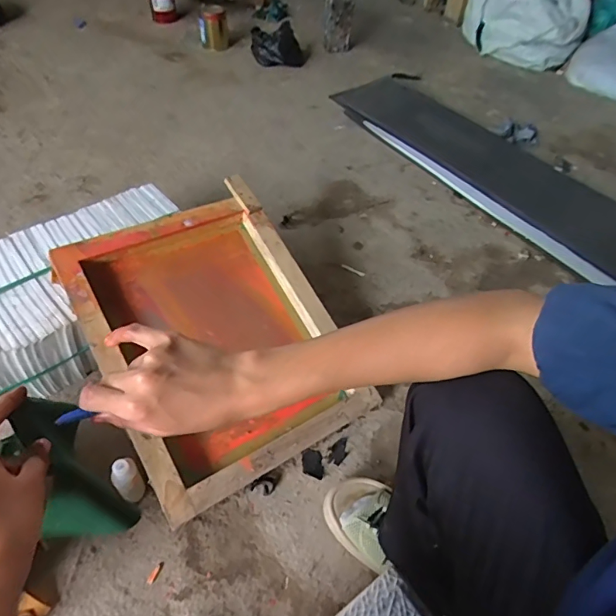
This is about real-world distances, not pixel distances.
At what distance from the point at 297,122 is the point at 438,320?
1.237m

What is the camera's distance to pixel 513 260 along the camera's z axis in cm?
107.6

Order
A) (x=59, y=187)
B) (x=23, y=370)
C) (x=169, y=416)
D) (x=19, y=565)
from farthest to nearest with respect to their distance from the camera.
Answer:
(x=59, y=187), (x=23, y=370), (x=169, y=416), (x=19, y=565)

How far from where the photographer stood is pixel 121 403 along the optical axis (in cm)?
30.7

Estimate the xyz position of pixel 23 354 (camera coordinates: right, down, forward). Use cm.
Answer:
(-43.1, 7.1, 68.4)

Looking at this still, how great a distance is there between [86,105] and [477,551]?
5.117 feet

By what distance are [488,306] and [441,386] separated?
0.229 ft

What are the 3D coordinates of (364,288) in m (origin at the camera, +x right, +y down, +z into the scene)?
(0.122, -0.042, 0.983)

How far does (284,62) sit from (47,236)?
1.183 meters

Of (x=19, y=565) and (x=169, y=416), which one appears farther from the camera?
(x=169, y=416)

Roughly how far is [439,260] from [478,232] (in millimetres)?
169

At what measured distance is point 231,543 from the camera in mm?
636

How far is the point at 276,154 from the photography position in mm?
1295

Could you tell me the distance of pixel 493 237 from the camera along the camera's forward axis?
44.95 inches

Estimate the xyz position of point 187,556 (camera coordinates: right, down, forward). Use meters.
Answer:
(-0.167, 0.343, 0.627)

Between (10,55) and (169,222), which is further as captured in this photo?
(10,55)

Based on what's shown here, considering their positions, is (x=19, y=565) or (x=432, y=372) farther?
(x=432, y=372)

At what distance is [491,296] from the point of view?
1.108 feet

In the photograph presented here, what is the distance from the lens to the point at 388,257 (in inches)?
40.99

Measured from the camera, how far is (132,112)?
4.630 ft

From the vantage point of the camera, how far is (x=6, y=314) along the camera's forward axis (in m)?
0.714

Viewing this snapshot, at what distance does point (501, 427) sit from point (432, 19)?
2.387 m

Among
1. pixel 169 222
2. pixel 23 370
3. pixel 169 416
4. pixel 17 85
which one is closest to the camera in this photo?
pixel 169 416
